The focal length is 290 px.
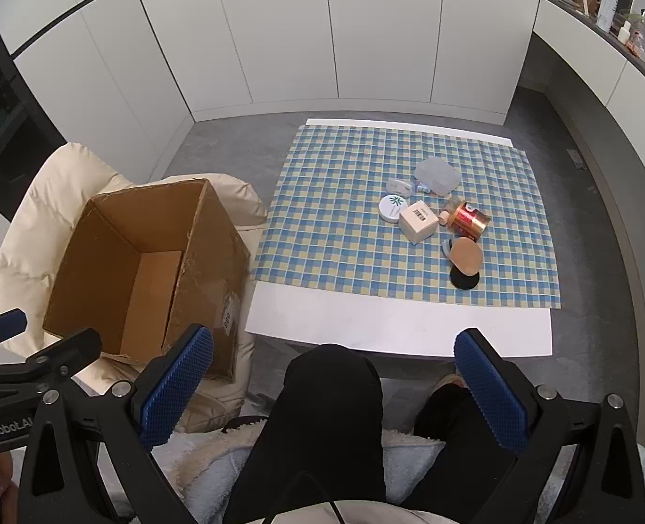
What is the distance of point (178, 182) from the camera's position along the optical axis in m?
0.401

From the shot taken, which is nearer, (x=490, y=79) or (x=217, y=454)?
(x=217, y=454)

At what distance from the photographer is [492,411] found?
0.236 feet

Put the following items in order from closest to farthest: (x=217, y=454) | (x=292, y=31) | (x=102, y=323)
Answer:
(x=217, y=454) → (x=102, y=323) → (x=292, y=31)

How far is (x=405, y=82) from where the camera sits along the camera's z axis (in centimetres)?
114.4

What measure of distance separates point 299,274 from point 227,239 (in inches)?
5.40

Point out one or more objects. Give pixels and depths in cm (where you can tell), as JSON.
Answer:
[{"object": "clear plastic box", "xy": [437, 176]}, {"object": "tan puff", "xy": [466, 256], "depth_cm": 44.7}, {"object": "white table", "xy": [401, 325], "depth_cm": 44.3}, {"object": "round white tin", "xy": [393, 208], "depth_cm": 51.9}, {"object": "empty cardboard box", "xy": [147, 273], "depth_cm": 58.0}, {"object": "black puff", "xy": [465, 280], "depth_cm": 45.2}]

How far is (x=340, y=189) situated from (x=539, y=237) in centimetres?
42.7

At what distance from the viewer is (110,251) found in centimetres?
49.6

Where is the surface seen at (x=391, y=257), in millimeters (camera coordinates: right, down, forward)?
(118, -8, 495)

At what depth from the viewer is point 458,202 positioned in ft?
1.616

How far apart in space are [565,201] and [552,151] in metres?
0.363

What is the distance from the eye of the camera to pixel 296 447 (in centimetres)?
29.0

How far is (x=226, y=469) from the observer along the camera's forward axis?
0.307 meters

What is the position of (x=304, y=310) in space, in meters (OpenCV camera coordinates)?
(-0.030, 0.080, 0.474)

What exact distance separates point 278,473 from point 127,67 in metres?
1.512

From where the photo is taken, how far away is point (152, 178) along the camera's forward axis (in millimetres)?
1254

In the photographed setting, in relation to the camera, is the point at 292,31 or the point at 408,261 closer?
the point at 408,261
